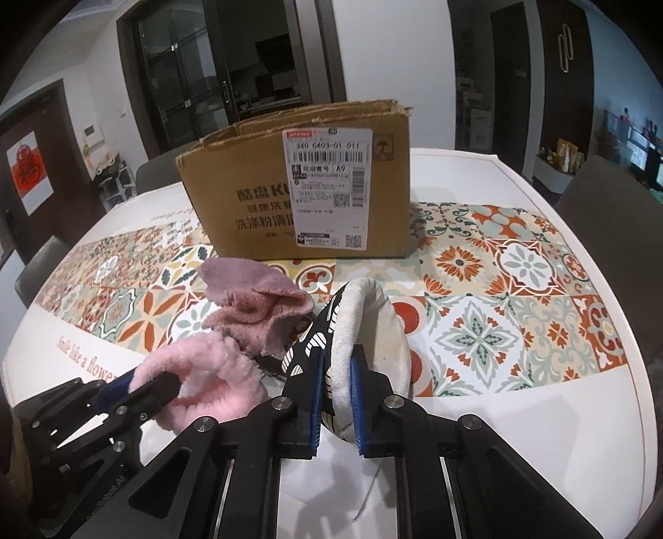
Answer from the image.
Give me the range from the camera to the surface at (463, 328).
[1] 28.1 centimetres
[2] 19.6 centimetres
[2] 19.6 centimetres
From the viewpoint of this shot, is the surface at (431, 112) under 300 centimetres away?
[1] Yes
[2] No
[1] Yes
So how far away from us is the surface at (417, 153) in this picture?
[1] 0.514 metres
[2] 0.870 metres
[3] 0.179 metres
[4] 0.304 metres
[1] 0.514 metres
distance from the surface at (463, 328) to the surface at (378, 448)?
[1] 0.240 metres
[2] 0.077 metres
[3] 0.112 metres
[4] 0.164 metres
[4] 0.164 metres
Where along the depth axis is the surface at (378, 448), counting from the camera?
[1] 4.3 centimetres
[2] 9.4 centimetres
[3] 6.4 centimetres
[3] 6.4 centimetres
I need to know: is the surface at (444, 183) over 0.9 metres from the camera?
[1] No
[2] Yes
[1] No
